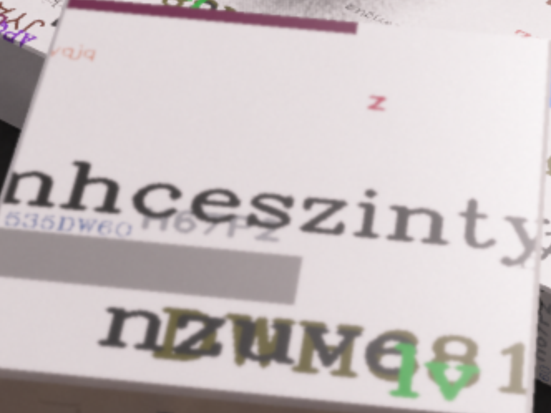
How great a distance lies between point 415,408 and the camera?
0.253m

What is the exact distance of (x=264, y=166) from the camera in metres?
0.283

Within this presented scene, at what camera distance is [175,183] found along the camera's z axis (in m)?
0.281

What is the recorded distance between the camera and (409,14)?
1.846ft

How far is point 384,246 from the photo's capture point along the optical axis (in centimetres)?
27.3

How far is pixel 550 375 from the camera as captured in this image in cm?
50.6
